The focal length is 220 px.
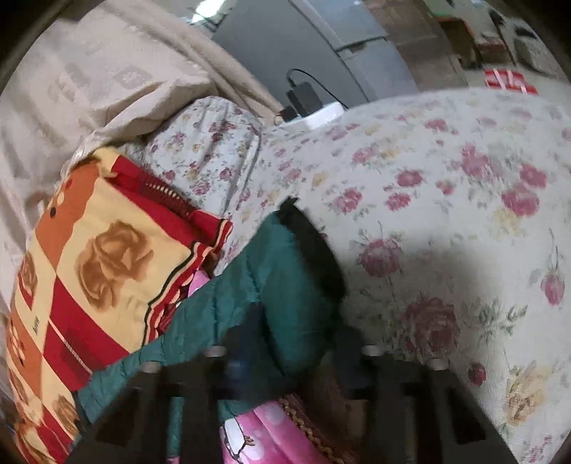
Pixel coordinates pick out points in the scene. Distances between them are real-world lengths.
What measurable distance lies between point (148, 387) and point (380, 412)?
0.07 m

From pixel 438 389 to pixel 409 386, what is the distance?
0.01 metres

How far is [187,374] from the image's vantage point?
0.208 feet

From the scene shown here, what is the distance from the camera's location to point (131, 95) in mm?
302

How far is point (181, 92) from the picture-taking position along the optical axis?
31.5 centimetres

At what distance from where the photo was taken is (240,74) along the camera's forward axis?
14.38 inches

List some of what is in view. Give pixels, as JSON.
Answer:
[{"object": "floral sheet", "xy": [446, 199]}]

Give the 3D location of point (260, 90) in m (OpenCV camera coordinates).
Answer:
(-0.059, -0.358, 0.390)

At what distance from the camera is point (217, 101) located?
0.31 m

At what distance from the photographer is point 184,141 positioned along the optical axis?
307mm

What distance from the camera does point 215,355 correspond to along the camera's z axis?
0.247 feet

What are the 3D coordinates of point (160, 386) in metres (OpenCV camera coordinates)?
(-0.044, 0.046, 0.056)

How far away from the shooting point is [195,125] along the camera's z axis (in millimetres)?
308
